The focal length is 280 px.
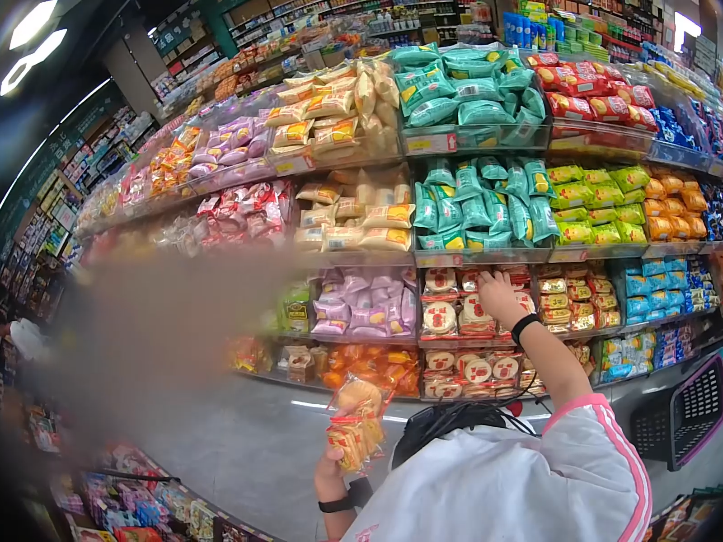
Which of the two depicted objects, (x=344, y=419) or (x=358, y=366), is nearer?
(x=344, y=419)

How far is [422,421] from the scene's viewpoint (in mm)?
442

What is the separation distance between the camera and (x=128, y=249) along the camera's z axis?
87.1 centimetres

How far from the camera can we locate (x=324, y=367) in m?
0.898

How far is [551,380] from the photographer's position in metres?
0.327

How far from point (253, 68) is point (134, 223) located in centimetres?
179.0

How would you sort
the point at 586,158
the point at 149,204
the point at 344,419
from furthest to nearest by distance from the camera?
the point at 149,204, the point at 586,158, the point at 344,419

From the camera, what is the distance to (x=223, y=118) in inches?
28.57

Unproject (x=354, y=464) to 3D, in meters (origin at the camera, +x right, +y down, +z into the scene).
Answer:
(-0.013, 0.288, 0.342)

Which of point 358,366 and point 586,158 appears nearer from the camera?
point 586,158

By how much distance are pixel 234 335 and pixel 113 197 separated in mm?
851

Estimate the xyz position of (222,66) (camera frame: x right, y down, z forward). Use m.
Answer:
(-1.369, -1.944, 1.905)

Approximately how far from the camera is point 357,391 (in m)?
0.465

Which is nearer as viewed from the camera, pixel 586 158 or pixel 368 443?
pixel 368 443

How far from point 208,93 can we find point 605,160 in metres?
3.124

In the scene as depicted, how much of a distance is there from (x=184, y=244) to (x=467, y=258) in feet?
2.615

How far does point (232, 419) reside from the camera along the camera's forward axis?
1603 millimetres

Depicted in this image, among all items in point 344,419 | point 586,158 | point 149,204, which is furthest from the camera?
point 149,204

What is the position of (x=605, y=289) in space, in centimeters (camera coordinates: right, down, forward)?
(67.7, 6.2, 55.4)

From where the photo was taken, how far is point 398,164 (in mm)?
615

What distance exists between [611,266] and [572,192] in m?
0.377

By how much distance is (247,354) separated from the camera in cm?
97.8

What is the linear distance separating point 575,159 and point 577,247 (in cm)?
21.8
